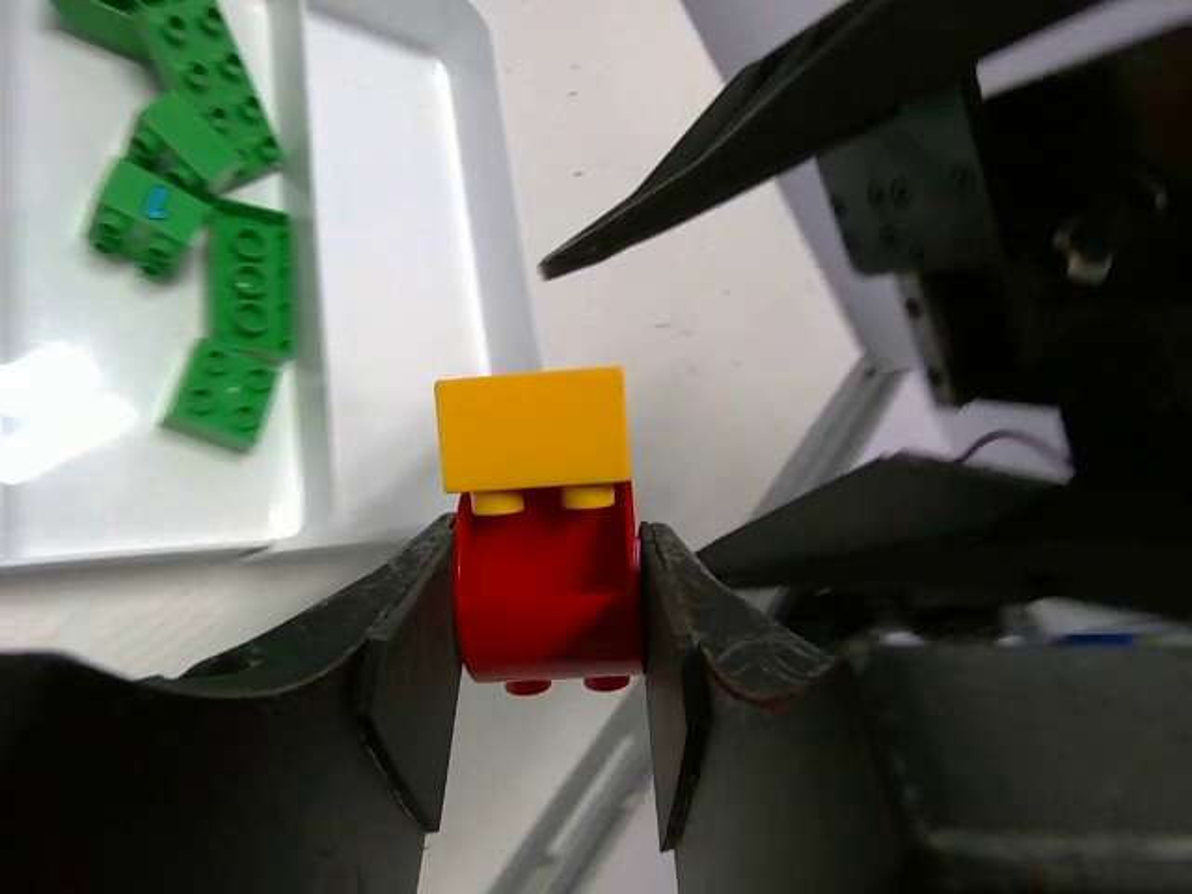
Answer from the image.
### If a printer prints this photo starting from its bottom edge, which of the red lego at column 548, row 606 or the green lego at column 226, row 392 gets printed first?
The red lego

### Nudge the green lego at column 226, row 392 a little leftward in the picture: are the yellow lego at column 541, row 429 and the green lego at column 226, row 392 then closer together or further apart?
Further apart

### Which is horizontally closer to the left edge of the image, the green lego at column 226, row 392 or the red lego at column 548, row 606?
The green lego

